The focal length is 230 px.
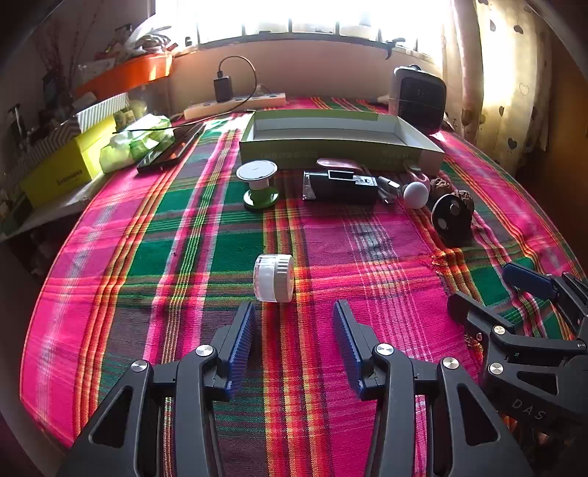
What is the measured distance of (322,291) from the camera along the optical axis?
134mm

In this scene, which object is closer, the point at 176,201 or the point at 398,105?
the point at 176,201

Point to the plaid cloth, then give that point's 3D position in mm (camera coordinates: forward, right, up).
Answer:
[206, 235], at (171, -70, 11)

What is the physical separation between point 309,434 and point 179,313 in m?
0.102

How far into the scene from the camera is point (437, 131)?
1.125 ft

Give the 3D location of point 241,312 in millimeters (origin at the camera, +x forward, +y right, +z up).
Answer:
(106, -25, -31)

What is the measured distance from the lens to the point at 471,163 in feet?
0.946

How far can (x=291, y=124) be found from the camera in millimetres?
319

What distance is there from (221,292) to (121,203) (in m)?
0.203

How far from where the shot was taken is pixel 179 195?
0.697 feet

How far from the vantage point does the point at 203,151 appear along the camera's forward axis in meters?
0.286

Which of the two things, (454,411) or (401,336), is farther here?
(401,336)

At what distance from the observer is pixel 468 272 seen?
14.0 centimetres

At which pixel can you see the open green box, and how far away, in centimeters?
(367, 148), 21.3 centimeters

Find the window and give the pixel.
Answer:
(304, 14)

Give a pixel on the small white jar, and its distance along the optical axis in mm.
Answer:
(273, 277), 114 mm

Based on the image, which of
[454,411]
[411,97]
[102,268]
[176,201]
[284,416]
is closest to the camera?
[454,411]

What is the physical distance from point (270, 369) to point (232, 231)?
0.355 feet

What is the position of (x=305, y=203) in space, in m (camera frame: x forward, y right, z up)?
(0.194, 0.010, 0.039)

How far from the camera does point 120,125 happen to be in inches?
15.98

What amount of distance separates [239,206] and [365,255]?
4.53 inches
